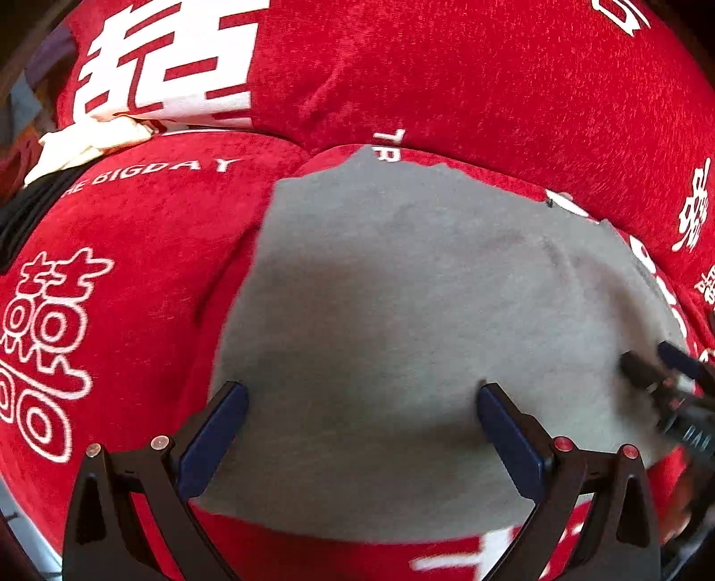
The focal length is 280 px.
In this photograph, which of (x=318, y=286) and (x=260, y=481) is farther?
(x=318, y=286)

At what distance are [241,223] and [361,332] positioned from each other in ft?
0.484

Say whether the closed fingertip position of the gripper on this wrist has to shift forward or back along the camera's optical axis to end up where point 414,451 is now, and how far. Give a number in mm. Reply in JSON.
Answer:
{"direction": "back", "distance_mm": 28}

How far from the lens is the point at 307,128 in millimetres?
279

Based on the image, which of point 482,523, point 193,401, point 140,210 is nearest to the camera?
point 482,523

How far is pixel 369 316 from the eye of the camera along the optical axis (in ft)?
0.444

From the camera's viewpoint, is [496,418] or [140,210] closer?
[496,418]

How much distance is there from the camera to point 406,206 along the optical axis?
19.4 centimetres

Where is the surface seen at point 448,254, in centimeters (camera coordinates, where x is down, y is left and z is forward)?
(-3.2, -5.8, 16.8)

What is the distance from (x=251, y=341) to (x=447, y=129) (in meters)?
0.277

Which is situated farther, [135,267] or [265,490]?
[135,267]

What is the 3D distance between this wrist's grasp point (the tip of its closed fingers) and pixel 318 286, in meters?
0.050

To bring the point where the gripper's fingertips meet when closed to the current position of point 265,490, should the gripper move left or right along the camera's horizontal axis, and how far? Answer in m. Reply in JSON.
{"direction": "left", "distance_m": 0.038}

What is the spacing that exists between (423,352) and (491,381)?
0.038 m

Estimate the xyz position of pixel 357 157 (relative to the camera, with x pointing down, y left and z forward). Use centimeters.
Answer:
(-13.4, 0.1, 22.7)

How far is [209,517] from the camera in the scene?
84 mm

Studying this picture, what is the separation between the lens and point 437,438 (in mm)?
106

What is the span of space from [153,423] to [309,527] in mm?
106

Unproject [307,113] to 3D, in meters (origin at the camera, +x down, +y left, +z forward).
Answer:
(-0.218, 0.059, 0.257)

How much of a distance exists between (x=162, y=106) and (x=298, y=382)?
0.371 meters

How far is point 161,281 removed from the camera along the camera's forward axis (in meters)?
0.152

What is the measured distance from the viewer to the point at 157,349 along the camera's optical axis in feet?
0.440

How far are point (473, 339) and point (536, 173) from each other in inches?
10.42

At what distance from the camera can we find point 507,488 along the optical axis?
9.1 cm

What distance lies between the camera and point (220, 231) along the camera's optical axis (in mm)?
193

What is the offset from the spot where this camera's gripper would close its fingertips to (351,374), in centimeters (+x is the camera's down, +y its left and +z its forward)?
(-0.4, 0.3, -1.2)

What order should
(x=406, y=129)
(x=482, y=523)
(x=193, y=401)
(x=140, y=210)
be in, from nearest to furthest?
(x=482, y=523) → (x=193, y=401) → (x=140, y=210) → (x=406, y=129)
